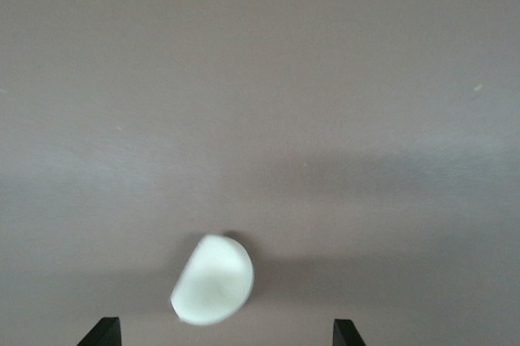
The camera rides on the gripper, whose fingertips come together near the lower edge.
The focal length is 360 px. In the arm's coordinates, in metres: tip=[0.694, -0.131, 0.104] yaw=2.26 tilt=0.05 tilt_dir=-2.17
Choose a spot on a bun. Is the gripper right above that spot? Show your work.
Bun: at (213, 279)
Going straight down, the gripper lands at: (236, 286)
Offset right in the picture ≈ -0.016 m
Offset up in the picture ≈ 0.006 m
Picture right, in the arm's axes = (cos(yaw), sin(yaw)) = (cos(2.26), sin(2.26)) = (-0.636, 0.772)
Picture up, in the arm's axes = (-sin(yaw), cos(yaw)) = (-0.772, -0.636)
Move = offset right × picture right + offset up × picture up = -0.016 × (-0.636, 0.772) + 0.006 × (-0.772, -0.636) = (0.006, -0.016) m
Goal = tip + move = (0.694, -0.131) + (0.006, -0.016) = (0.700, -0.147) m
Length of the move = √(0.006² + (-0.016)²) = 0.017 m
Lined up (within 0.02 m)? 0.017 < 0.02, so yes
